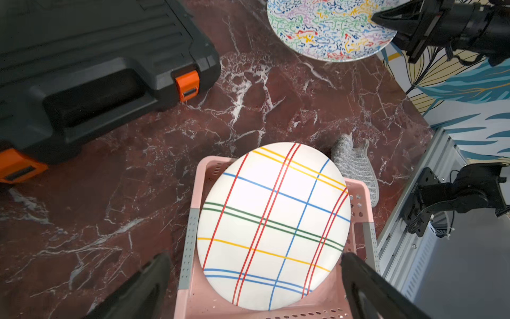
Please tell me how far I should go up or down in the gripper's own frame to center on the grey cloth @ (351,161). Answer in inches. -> 3.8 in down.
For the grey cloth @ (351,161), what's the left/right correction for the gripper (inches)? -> 8.5 in right.
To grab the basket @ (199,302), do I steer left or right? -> Left.
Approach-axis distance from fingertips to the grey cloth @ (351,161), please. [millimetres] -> 290 mm.
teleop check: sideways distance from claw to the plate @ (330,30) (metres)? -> 0.159 m right.
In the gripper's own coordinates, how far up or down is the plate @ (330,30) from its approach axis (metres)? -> 0.144 m up.
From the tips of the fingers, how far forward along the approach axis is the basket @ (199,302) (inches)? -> 3.2 in.
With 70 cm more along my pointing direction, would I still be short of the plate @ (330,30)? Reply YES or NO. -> NO.
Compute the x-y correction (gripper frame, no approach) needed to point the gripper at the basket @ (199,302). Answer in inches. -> 3.2 in left, then 8.2 in down.
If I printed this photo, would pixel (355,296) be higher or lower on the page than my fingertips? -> Lower.
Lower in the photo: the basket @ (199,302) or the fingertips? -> The basket @ (199,302).
